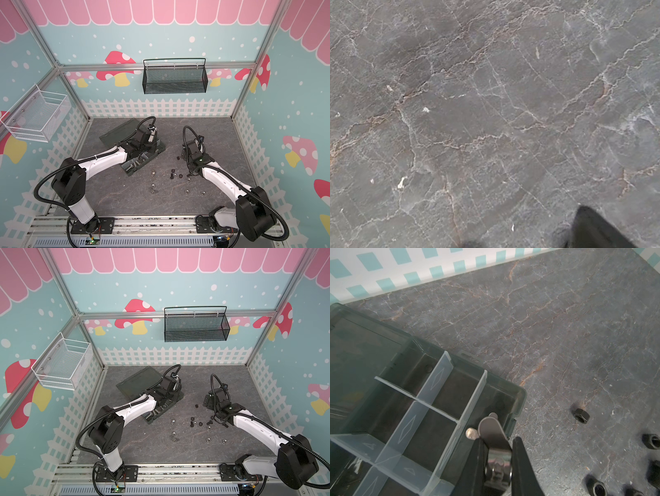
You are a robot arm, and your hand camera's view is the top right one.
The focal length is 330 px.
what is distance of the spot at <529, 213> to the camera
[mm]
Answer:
Roughly 228 mm from the viewpoint.
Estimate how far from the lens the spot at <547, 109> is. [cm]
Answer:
Maybe 23.6 cm.
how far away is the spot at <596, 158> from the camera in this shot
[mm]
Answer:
236 mm or so.
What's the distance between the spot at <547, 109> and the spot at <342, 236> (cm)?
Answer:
Just about 15.4 cm.
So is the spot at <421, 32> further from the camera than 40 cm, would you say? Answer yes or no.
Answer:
No.
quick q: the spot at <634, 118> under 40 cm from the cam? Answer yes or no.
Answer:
Yes.
